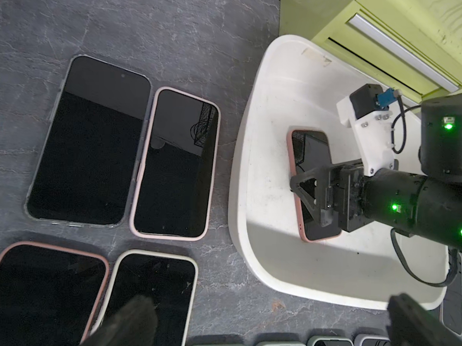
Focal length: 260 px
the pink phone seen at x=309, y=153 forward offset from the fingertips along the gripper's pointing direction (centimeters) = 28.1
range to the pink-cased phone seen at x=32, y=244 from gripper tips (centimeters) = 22.0
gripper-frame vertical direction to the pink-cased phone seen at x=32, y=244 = down
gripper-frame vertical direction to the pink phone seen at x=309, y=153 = down
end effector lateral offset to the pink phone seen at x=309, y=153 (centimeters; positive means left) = -5.9
